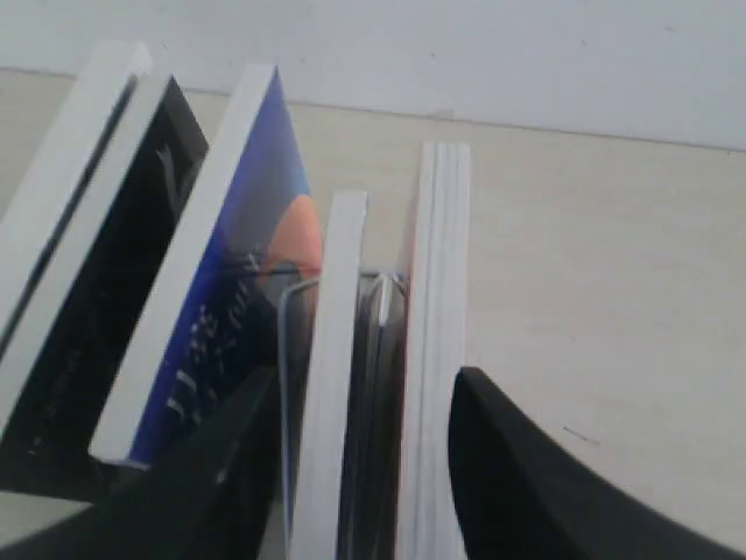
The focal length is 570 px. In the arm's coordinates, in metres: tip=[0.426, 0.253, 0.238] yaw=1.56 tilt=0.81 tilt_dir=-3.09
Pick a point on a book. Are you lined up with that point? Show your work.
Book: at (68, 343)
Spot straight below the gripper: (389, 489)
Gap right in the image: about -0.091 m
Gap up in the image: about 0.027 m
Image right, in the arm's axes = (cos(yaw), sin(yaw)) = (cos(1.56), sin(1.56)) = (0.011, 1.000)
Image up, in the arm's axes = (-sin(yaw), cos(yaw)) = (-1.000, 0.011)
Move = gap right * image right + gap up * image up = -0.091 * (0.011, 1.000) + 0.027 * (-1.000, 0.011) = (-0.028, -0.091) m
Target = tip + move = (0.426, 0.253) + (-0.028, -0.091) = (0.398, 0.162) m
Length of the move = sqrt((-0.028)^2 + (-0.091)^2) = 0.095 m
Lined up (within 0.02 m)? 0.095 >= 0.02, so no
